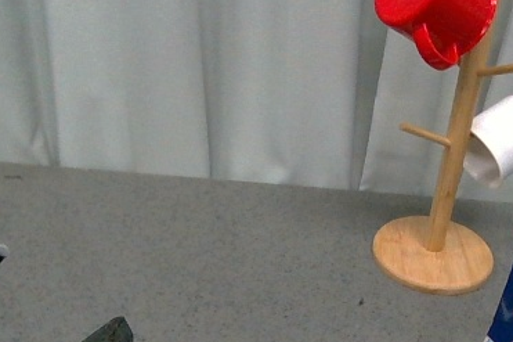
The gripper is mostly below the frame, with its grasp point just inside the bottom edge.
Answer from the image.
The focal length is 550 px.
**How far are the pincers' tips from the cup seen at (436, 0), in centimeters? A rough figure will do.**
36

